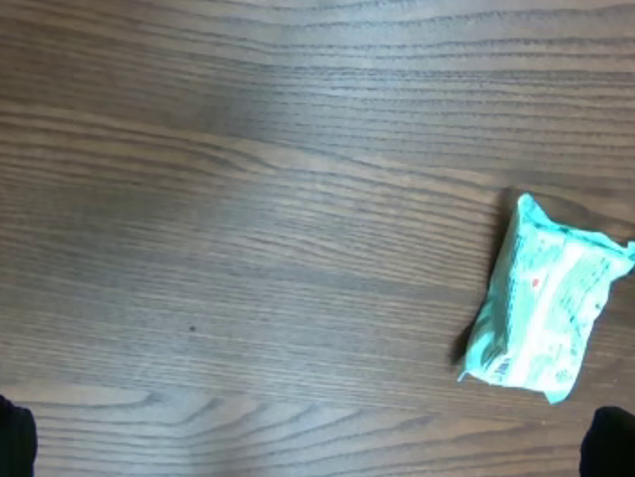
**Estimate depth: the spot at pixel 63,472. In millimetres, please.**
367 mm from the camera.

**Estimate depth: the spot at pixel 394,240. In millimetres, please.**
349 mm from the camera.

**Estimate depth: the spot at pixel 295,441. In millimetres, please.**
384 mm from the camera.

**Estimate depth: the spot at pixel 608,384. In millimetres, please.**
407 mm from the camera.

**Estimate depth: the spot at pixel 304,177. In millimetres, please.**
328 mm from the camera.

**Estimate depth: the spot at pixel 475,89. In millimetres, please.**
327 mm from the camera.

